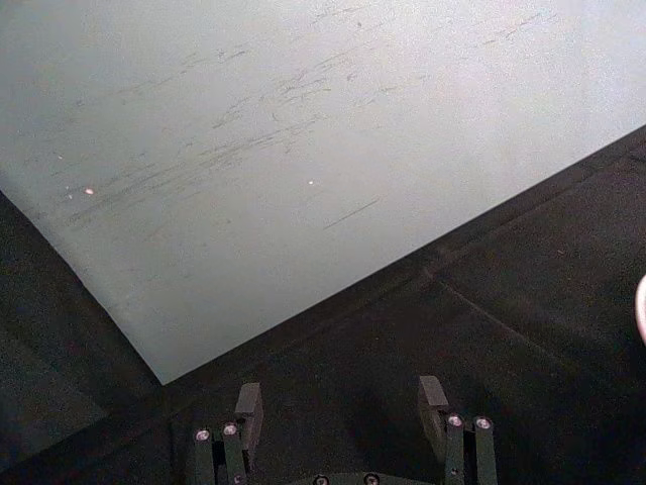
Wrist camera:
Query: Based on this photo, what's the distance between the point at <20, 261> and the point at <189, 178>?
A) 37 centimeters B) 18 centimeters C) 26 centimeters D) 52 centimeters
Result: C
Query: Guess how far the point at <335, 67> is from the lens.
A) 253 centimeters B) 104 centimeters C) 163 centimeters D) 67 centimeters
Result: D
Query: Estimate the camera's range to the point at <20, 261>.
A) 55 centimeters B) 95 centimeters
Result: A
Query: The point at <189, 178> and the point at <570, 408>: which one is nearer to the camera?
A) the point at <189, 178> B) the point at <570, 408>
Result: B
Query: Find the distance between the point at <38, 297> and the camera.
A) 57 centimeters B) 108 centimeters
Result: A
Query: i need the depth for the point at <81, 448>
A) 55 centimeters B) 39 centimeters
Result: B
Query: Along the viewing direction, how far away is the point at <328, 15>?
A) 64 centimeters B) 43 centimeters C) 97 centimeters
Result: A
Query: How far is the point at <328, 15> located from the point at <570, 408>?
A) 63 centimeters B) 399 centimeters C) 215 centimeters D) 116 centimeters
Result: A
